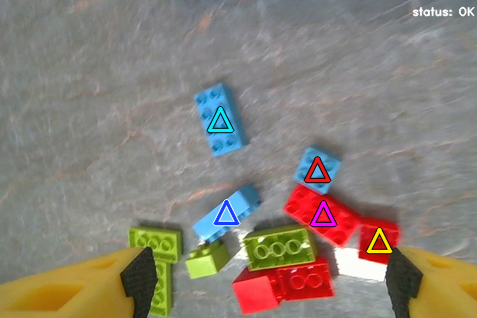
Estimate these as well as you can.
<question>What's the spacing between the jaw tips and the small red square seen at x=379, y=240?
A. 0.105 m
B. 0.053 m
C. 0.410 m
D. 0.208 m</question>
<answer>D.</answer>
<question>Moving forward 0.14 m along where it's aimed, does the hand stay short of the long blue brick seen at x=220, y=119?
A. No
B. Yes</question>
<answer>B.</answer>
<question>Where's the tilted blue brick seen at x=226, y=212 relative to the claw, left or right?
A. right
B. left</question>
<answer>B.</answer>
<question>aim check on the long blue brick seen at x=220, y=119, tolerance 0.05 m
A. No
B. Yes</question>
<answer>A.</answer>
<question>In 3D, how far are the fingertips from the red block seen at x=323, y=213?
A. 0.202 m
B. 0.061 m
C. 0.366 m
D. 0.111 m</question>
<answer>A.</answer>
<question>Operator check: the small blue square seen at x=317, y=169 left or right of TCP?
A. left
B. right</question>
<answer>B.</answer>
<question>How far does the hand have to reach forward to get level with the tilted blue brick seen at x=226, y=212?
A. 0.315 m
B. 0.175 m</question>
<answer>B.</answer>
